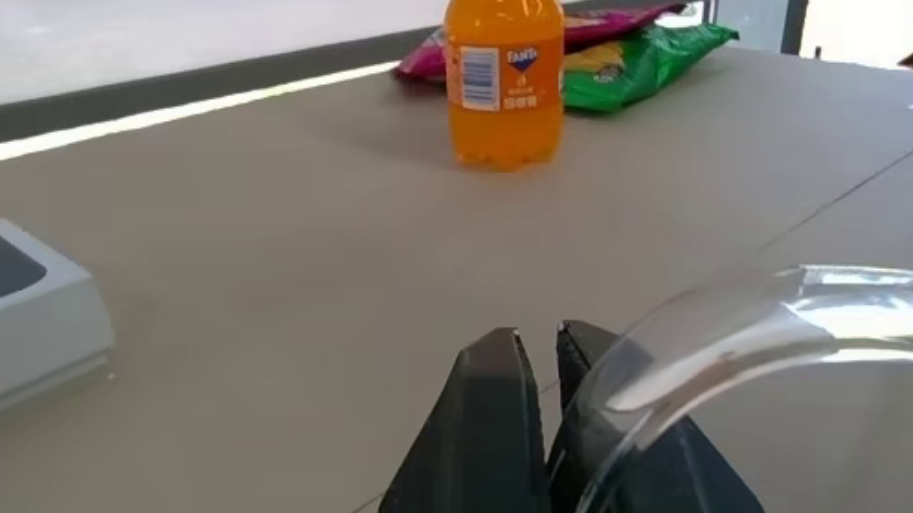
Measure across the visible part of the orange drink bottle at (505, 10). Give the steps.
Real size ≈ 6.0 cm
Opposite edges: (447, 10), (563, 10)
Size in pixels = 563 - 447 = 116 px
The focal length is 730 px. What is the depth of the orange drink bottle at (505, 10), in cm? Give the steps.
Depth = focal length * real size / size in pixels = 730 * 6.0 / 116 = 37.8 cm
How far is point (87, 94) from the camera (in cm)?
60.1
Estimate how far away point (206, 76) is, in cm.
67.1
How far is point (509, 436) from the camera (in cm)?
7.0
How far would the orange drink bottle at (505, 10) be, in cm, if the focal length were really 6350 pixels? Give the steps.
Depth = focal length * real size / size in pixels = 6350 * 6.0 / 116 = 328.4 cm
